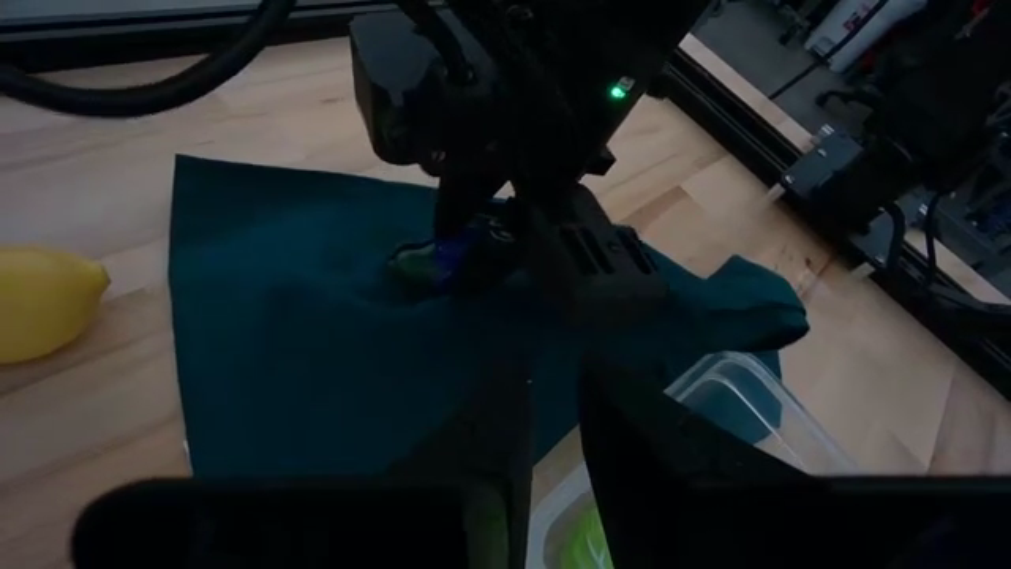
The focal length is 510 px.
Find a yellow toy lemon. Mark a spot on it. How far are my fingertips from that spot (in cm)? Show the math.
Where the fingertips would meet: at (556, 379), depth ≈ 11.0 cm
Yellow toy lemon: at (38, 301), depth ≈ 19.0 cm
Ahead = object depth − fingertip depth = 19.0 − 11.0 = 8.0 cm
Right of the fingertips ≈ -18.7 cm
Down from the fingertips ≈ -1.5 cm
Straight-line distance = √(ahead² + right² + down²) = √(8.0² + (-18.7)² + (-1.5)²) = 20.4 cm
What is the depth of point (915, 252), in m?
0.50
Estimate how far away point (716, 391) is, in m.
0.27
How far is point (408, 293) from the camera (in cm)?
27.2
